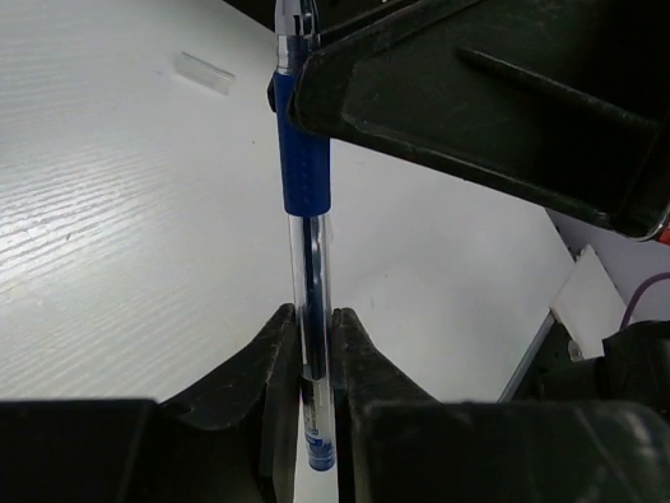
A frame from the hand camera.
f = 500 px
Question: Which is closer: pixel (82, 32), pixel (61, 250)?
Answer: Pixel (61, 250).

Question: What is the distance between the camera and pixel (293, 173)?
Answer: 0.103 m.

Question: How long would a straight line from pixel (82, 32) to pixel (148, 329) be?
Answer: 0.180 m.

Question: Which is the closer of the two, pixel (47, 4) or pixel (126, 369)?
Answer: Pixel (126, 369).

